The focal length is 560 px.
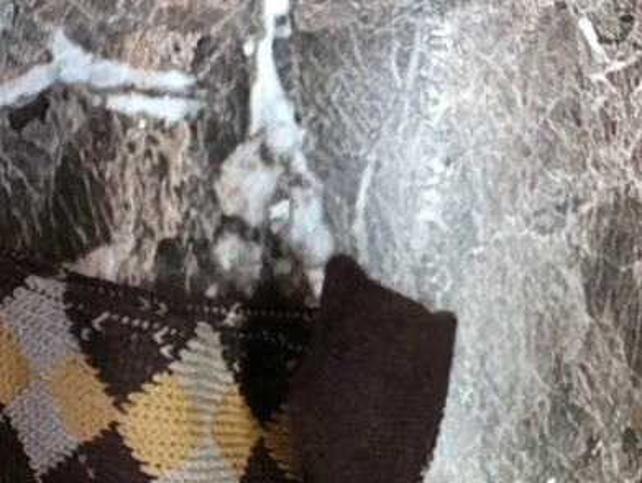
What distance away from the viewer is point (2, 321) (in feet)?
0.311

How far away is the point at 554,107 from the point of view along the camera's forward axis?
11.1cm

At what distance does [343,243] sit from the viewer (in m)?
0.103

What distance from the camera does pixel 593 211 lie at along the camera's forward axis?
4.40 inches

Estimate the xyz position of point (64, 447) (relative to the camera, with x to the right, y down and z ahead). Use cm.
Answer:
(-4.9, 3.9, 9.4)

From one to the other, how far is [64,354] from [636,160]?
0.416 feet

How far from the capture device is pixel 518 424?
109 mm

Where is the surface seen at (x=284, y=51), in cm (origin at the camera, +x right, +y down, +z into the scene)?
(-0.7, -3.6, 10.2)

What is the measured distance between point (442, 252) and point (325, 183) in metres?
0.026

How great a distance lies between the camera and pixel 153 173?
98 millimetres

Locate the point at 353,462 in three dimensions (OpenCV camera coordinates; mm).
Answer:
(5, 37, 89)

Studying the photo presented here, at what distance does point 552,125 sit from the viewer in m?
0.111

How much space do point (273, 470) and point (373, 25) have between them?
8.8cm

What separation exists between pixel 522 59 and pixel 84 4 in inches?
3.55

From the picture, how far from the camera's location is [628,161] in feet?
0.372

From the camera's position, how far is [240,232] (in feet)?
0.330

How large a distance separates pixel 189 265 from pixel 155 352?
0.017 m
